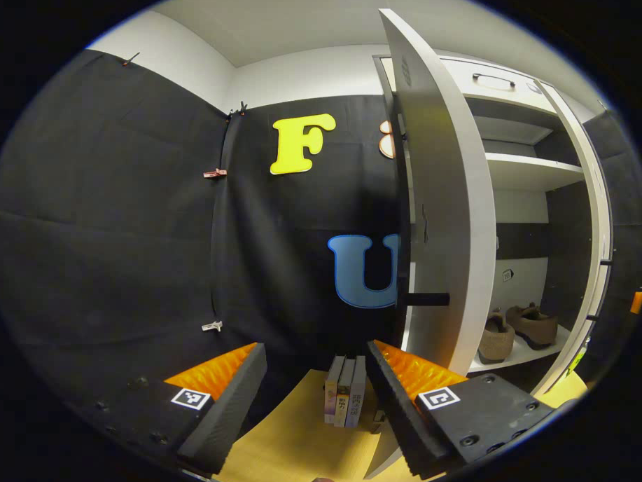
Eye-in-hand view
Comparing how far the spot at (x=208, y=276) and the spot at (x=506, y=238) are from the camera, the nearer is the spot at (x=506, y=238).
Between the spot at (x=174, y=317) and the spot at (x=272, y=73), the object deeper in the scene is the spot at (x=272, y=73).
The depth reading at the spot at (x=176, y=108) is 619 mm.
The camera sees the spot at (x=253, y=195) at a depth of 920 mm.
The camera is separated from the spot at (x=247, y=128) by 959 mm.
